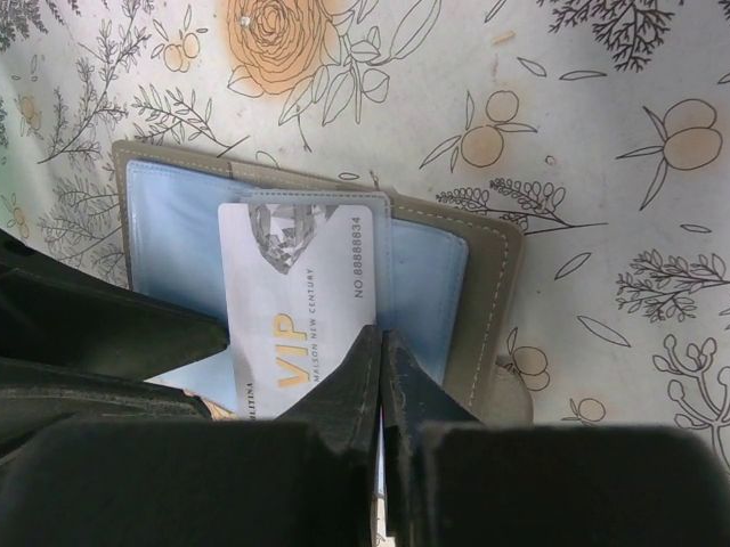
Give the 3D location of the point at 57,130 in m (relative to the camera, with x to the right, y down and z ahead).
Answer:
(-0.139, -0.065, 0.228)

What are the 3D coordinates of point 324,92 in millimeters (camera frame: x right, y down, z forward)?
(-12, -54, 150)

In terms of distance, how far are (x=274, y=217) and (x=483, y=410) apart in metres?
0.087

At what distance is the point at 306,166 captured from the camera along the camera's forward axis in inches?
6.31

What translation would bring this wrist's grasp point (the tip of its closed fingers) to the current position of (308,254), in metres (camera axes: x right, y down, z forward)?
(-0.023, -0.026, 0.006)

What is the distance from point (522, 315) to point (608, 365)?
0.025m

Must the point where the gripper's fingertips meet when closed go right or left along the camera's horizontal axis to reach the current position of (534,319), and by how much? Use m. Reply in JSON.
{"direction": "right", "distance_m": 0.041}

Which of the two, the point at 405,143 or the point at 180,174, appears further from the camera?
the point at 180,174

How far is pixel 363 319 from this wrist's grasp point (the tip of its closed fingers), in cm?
0.9

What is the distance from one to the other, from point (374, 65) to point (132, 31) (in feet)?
0.347

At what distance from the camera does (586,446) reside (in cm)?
3.2

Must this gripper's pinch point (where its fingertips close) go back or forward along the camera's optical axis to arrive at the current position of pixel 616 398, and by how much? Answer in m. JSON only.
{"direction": "back", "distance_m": 0.023}

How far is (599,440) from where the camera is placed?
0.032 m

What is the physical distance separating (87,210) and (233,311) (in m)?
0.107

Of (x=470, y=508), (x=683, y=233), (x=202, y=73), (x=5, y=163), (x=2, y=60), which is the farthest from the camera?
(x=5, y=163)

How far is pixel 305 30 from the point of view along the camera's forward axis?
148mm

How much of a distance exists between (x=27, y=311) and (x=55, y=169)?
0.091 metres

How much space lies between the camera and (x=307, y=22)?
0.147 m

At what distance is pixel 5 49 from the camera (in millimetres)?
233

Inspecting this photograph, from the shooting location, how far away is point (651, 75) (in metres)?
0.105

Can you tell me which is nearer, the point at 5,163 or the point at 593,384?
the point at 593,384

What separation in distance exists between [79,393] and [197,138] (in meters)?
0.095

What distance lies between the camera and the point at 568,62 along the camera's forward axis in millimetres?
113

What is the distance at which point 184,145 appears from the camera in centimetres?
18.7

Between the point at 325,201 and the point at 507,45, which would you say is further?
the point at 325,201

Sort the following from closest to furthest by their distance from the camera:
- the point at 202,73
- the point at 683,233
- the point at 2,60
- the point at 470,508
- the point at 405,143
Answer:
1. the point at 470,508
2. the point at 683,233
3. the point at 405,143
4. the point at 202,73
5. the point at 2,60

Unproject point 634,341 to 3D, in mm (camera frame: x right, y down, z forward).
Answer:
(68, 17, 120)
